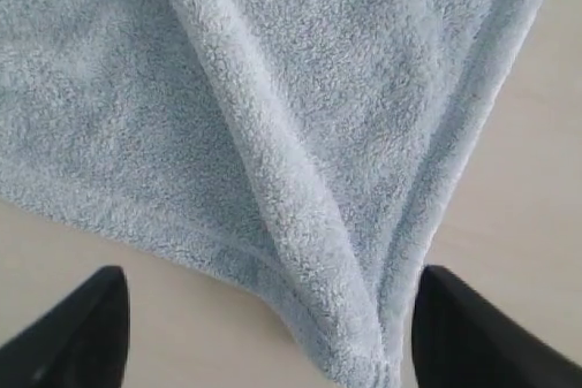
From the end effector fingertips to the towel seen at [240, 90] it is 200 millimeters.
